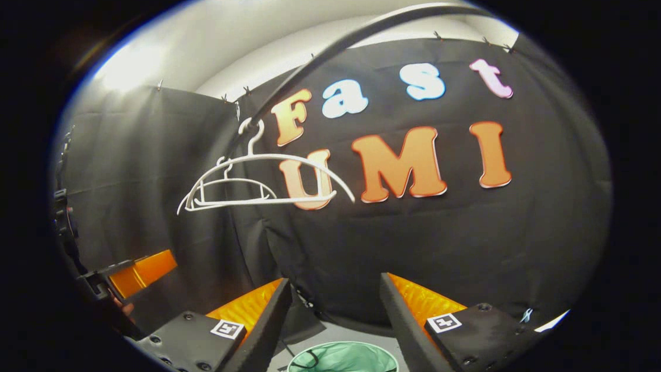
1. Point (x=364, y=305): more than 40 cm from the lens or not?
Yes
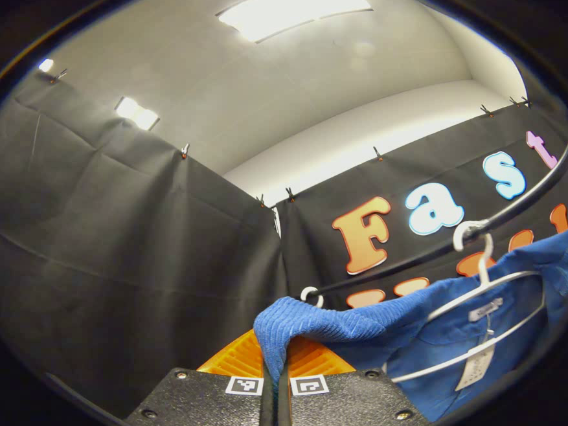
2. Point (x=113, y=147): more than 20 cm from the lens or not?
Yes
